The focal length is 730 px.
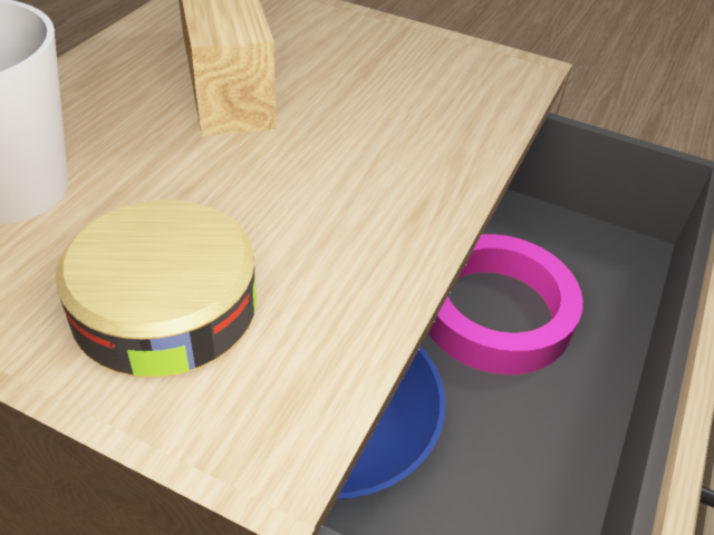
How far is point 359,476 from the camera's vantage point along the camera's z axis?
0.395 m

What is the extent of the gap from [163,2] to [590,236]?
1.220 ft

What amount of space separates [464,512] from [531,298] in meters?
0.171

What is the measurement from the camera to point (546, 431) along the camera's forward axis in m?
0.430

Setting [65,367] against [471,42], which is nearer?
[65,367]

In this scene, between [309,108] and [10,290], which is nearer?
[10,290]

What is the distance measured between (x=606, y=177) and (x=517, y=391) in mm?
192

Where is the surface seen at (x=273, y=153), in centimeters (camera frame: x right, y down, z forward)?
(-4.9, -6.8, 43.5)

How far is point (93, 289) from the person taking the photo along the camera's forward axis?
0.304m

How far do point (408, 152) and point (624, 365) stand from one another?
0.194m

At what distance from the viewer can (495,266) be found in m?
0.517

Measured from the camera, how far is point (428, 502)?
1.296 feet

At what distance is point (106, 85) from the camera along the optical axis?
476mm

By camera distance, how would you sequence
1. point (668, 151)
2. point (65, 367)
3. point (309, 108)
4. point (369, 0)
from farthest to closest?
point (369, 0), point (668, 151), point (309, 108), point (65, 367)

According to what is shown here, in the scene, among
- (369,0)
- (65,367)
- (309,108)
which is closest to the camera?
(65,367)

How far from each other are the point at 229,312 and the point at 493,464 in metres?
0.191

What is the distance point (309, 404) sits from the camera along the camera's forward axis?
312 mm

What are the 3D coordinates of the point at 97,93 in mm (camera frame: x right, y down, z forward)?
(-166, -112, 469)

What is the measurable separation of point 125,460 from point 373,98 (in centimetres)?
28.9

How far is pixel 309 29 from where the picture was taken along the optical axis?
544 mm

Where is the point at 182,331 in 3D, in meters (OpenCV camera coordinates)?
(-0.071, 0.026, 0.296)

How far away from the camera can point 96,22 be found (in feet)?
4.651
